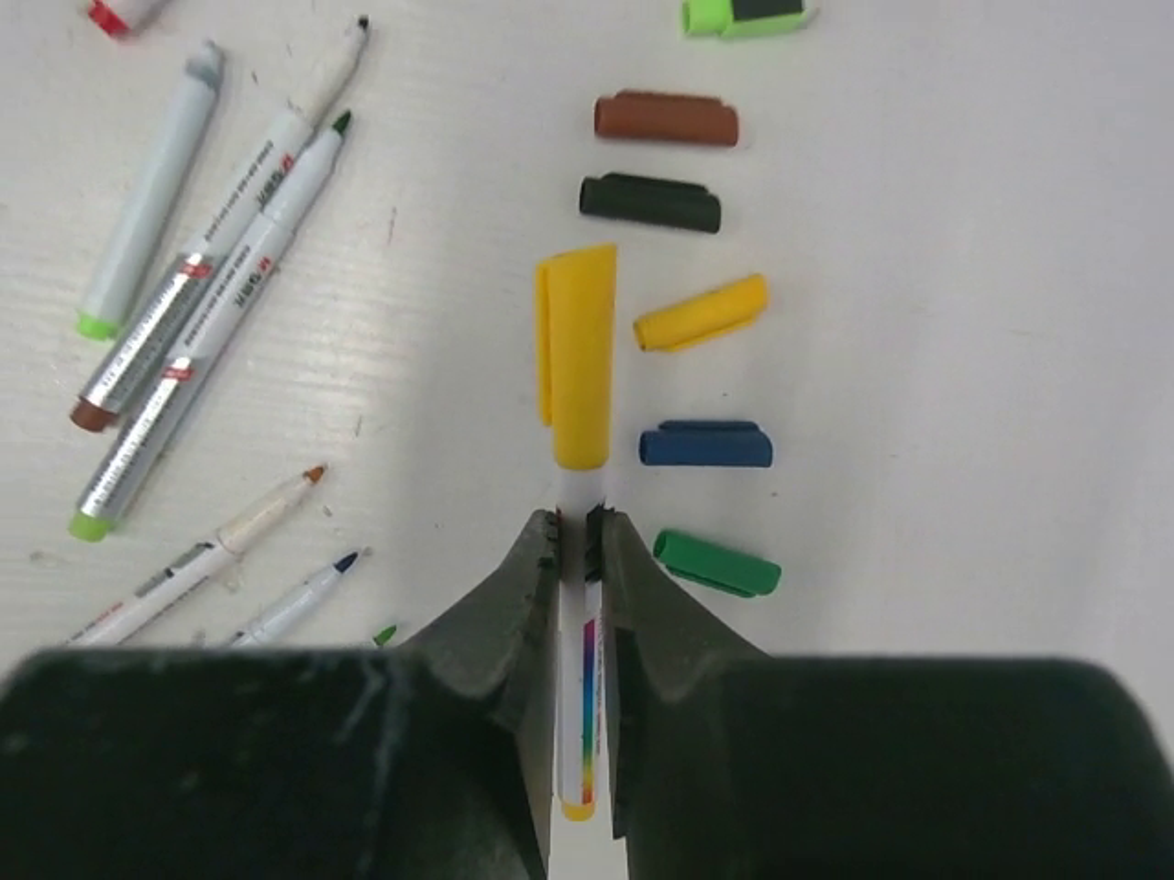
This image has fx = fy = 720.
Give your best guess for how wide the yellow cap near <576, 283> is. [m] 0.013
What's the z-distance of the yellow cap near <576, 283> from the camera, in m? 0.118
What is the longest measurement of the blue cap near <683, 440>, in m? 0.042
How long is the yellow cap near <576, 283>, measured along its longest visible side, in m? 0.040
